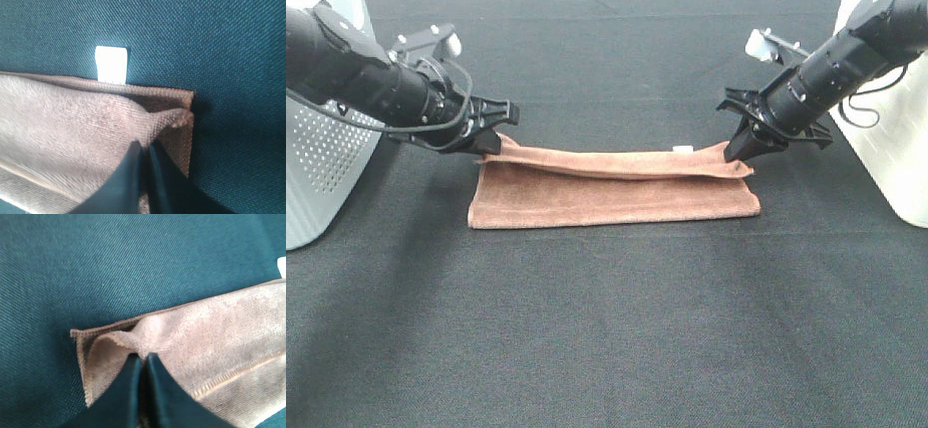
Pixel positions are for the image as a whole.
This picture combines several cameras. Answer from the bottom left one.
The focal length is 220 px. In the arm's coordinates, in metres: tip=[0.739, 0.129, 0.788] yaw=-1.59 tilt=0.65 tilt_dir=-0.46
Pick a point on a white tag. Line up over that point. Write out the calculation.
White tag: at (282, 266)
Where the gripper would land: (116, 365)
Gap right in the image ≈ 0.205 m
Gap up in the image ≈ 0.119 m
Image right, in the arm's axes = (cos(yaw), sin(yaw)) = (cos(-1.59), sin(-1.59)) = (-0.019, -1.000)
Image up, in the arm's axes = (-sin(yaw), cos(yaw)) = (1.000, -0.019)
Move = gap right · image right + gap up · image up = 0.205 · (-0.019, -1.000) + 0.119 · (1.000, -0.019) = (0.115, -0.207) m
Goal = tip + move = (0.739, 0.129) + (0.115, -0.207) = (0.854, -0.078) m
Distance to move = √(0.115² + (-0.207)²) = 0.237 m
Already lined up (within 0.02 m)? 0.237 ≥ 0.02, so no
